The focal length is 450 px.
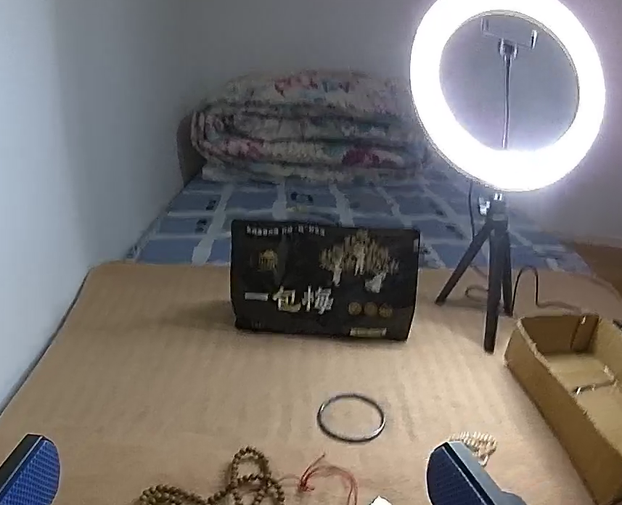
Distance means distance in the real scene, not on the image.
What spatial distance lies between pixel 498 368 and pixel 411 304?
0.472 feet

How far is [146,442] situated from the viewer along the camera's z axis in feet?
1.262

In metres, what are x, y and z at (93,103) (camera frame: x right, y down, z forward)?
(-0.361, -0.271, 0.678)

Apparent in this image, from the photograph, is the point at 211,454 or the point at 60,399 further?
the point at 60,399

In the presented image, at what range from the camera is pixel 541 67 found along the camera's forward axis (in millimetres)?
473

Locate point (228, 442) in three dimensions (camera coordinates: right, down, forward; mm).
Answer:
(-77, 182, 397)

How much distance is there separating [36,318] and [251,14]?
1.348 meters

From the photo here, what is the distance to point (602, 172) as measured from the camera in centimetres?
182.7

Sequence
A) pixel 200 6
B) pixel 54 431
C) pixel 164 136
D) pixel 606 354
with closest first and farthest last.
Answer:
1. pixel 54 431
2. pixel 606 354
3. pixel 164 136
4. pixel 200 6

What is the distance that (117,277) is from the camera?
0.679m

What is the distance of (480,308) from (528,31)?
1.361 feet

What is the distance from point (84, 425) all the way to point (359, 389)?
0.995ft

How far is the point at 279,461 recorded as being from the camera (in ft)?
1.246

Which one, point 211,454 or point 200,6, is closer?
point 211,454

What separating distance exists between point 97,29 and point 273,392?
674 millimetres

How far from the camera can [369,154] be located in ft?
4.313

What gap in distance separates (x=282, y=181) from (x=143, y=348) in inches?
33.98

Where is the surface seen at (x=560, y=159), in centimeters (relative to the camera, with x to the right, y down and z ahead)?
(32.7, -12.9, 51.0)

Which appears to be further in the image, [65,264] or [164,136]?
[164,136]

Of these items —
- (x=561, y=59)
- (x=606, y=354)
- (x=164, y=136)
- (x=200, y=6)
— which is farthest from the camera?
(x=200, y=6)

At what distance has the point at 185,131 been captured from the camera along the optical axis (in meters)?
1.320

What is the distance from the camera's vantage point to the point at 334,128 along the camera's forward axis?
1275 millimetres

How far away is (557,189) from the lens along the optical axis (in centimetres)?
187.1
